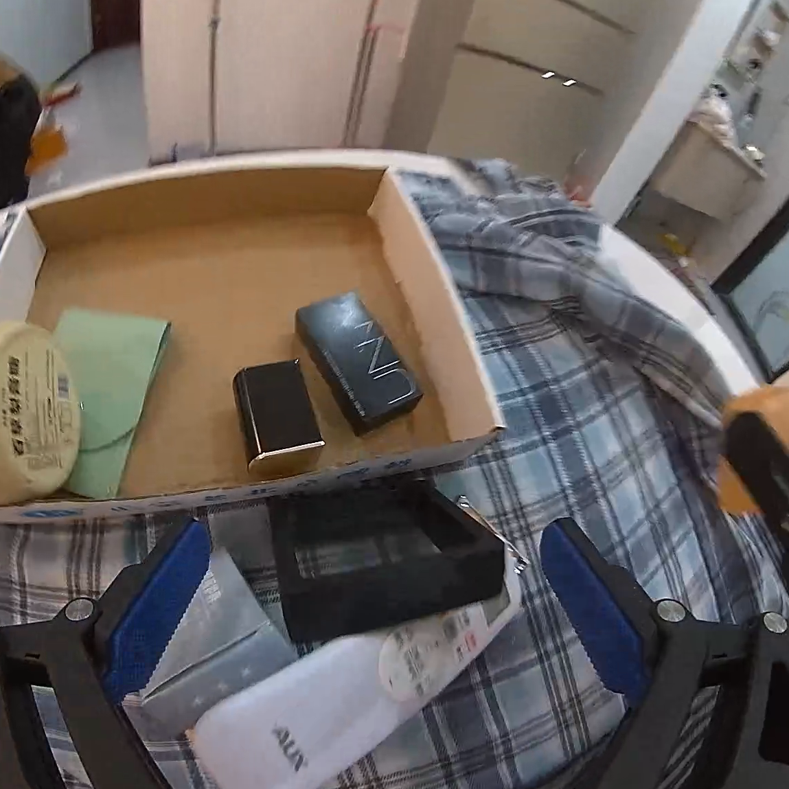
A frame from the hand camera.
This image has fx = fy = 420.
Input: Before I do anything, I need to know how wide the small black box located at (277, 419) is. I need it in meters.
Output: 0.030 m, roughly.
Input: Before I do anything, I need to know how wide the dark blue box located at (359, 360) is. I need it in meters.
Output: 0.037 m, roughly.
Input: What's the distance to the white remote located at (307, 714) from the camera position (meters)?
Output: The white remote located at (307, 714) sits about 0.085 m away.
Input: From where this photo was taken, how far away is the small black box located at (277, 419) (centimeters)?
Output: It's about 16.1 cm away.
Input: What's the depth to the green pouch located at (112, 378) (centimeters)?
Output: About 17.4 cm from the camera.
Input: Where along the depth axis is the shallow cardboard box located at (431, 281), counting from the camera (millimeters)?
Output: I'd estimate 211 mm.
